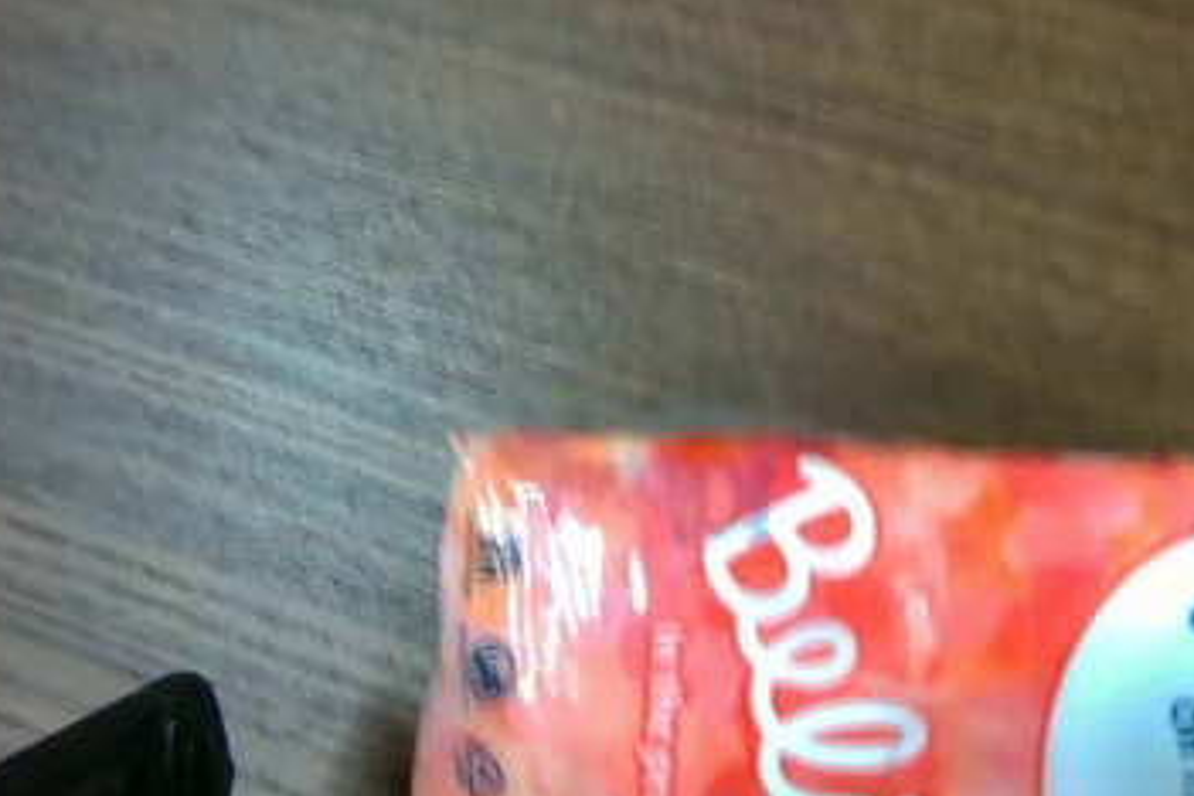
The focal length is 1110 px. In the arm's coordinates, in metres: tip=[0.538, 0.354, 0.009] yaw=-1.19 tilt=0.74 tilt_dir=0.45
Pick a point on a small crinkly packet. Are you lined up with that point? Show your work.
Small crinkly packet: at (872, 688)
Spot straight below the gripper: (756, 732)
Error right in the picture ≈ 0.009 m
Error up in the picture ≈ 0.004 m
Picture right, in the arm's axes = (cos(yaw), sin(yaw)) = (cos(-1.19), sin(-1.19)) = (0.372, -0.928)
Picture up, in the arm's axes = (-sin(yaw), cos(yaw)) = (0.928, 0.372)
Move = error right × picture right + error up × picture up = 0.009 × (0.372, -0.928) + 0.004 × (0.928, 0.372) = (0.007, -0.007) m
New position = tip + move = (0.538, 0.354) + (0.007, -0.007) = (0.545, 0.347) m
Length of the move = √(0.007² + (-0.007)²) = 0.010 m
Lined up (within 0.02 m)? 0.010 < 0.02, so yes
